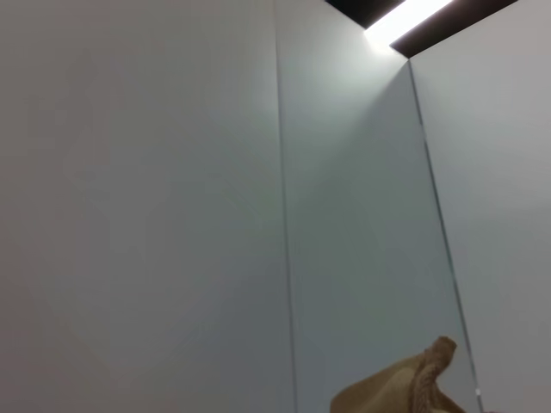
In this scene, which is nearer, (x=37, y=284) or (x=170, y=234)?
(x=37, y=284)

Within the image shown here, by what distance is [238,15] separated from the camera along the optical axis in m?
0.73

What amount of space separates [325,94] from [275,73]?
0.12 metres

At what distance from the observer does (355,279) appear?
73.0cm

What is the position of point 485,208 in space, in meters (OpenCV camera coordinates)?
(0.385, 0.000, 0.943)

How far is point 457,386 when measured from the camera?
0.84 metres

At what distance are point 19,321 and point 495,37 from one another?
3.127ft

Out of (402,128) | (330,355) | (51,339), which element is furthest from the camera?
(402,128)

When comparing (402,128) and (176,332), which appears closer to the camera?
(176,332)

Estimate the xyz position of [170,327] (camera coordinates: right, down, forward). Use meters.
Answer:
(-0.092, 0.109, 0.484)

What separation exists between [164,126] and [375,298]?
1.282ft

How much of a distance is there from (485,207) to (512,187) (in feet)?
0.18

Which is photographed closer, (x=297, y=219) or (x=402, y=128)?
(x=297, y=219)

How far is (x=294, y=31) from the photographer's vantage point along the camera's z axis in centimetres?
82.5

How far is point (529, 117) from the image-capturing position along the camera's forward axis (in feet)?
3.03

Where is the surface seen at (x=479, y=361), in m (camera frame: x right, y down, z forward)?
(0.347, 0.255, 0.879)

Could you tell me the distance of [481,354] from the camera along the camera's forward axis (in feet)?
2.88

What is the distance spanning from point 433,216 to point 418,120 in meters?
0.22

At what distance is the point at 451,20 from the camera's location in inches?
90.45

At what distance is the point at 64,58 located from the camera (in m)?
0.50

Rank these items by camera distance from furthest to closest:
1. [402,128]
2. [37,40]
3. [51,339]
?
[402,128]
[37,40]
[51,339]

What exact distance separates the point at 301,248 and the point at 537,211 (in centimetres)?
46.1

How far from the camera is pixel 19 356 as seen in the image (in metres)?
0.39
